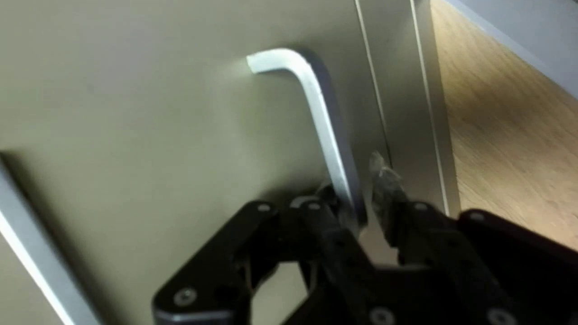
Q: Quick one: depth of the surface at (x=235, y=142)? Tell me briefly.
A: Approximately 141 mm.
Q: Which has the lower depth value, the handle at (x=324, y=122) or the surface at (x=453, y=13)? Tell me briefly.
A: The handle at (x=324, y=122) is nearer.
Q: What distance separates the surface at (x=247, y=113) from the camera? Tell me briefly.
A: Estimated at 145 mm.
Q: How far away does the surface at (x=538, y=93) sit from the point where this was shot? Tell me briefly.
A: Somewhere near 277 mm.
